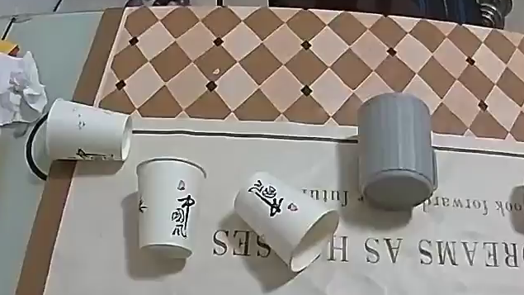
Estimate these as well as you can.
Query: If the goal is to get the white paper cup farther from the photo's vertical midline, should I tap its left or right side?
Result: right
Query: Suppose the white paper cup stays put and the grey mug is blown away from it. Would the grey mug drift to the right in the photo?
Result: yes
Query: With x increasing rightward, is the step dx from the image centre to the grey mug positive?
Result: yes
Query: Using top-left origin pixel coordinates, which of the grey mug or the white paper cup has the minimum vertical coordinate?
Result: the grey mug
